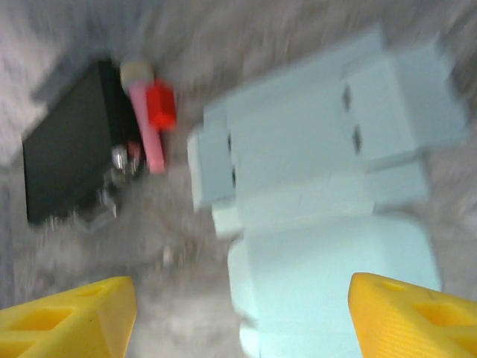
**fingertips to the pink tube, forward component along the approach axis only? Use mm. Number only.**
348

**Where's the pink tube relative to the claw, left or right?**
left

